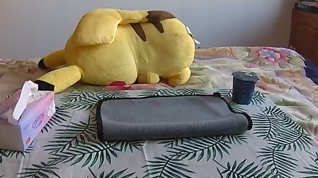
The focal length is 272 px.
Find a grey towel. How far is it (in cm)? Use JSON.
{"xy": [169, 119], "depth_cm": 49.7}
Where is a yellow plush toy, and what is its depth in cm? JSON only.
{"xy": [133, 49], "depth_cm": 69.9}
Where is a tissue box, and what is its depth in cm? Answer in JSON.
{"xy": [20, 121], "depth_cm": 39.3}
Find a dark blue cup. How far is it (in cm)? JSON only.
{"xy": [244, 88], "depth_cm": 56.7}
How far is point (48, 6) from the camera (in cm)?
145.4
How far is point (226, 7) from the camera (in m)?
1.55
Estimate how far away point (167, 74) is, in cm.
73.9
